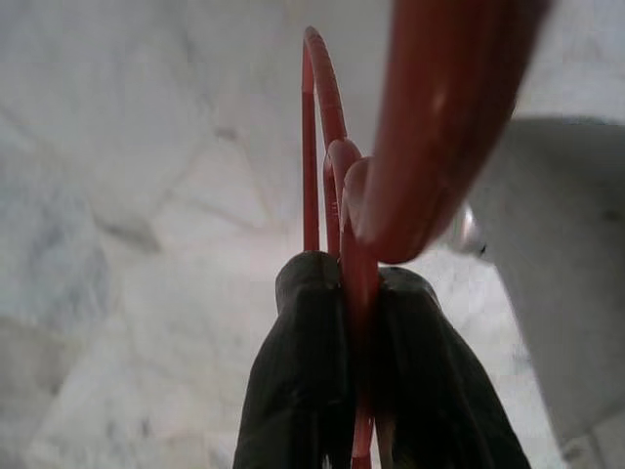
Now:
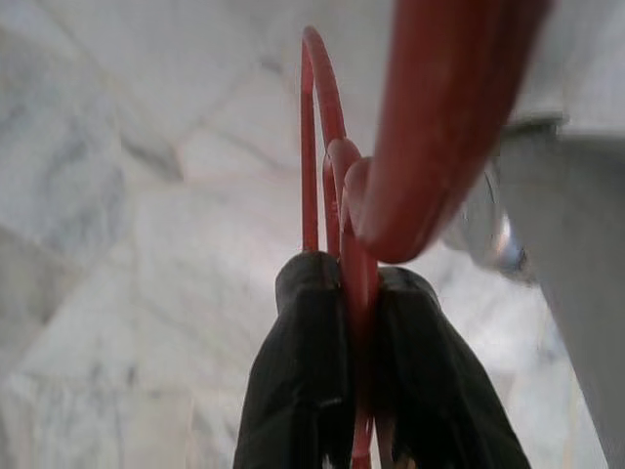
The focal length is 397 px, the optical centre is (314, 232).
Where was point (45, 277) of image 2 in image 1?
[47, 352]
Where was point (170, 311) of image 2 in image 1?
[171, 368]
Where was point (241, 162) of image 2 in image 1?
[213, 228]
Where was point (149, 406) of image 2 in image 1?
[167, 453]
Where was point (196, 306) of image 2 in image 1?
[195, 361]
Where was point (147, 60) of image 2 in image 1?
[105, 144]
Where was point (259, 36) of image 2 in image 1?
[209, 109]
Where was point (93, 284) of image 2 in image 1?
[94, 353]
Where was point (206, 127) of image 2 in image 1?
[173, 200]
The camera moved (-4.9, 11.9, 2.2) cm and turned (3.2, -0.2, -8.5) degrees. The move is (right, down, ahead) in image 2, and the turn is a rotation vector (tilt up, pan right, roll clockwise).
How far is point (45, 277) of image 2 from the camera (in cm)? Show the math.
Same point in image 1: (47, 352)
Lens distortion: small
With the camera's turn undone = (47, 352) rotated by (-3.2, 0.2, 8.5) degrees = (28, 335)
Parallax in y = 335 - 277 = 58 px
Pixels from centre = 335 - 232 = 103 px
Depth = (focal length * move down - pixels from centre * move ahead) / parallax = (397 * 11.9 - 103 * 2.2) / 58 = (4724.3 - 226.6) / 58 = 4497.7 / 58 = 77.5 cm
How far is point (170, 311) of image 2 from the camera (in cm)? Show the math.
Same point in image 1: (171, 368)
Lens distortion: small
With the camera's turn undone = (171, 368) rotated by (-3.2, 0.2, 8.5) degrees = (149, 370)
Parallax in y = 370 - 311 = 59 px
Pixels from centre = 370 - 232 = 138 px
Depth = (focal length * move down - pixels from centre * move ahead) / parallax = (397 * 11.9 - 138 * 2.2) / 59 = (4724.3 - 303.6) / 59 = 4420.7 / 59 = 74.9 cm
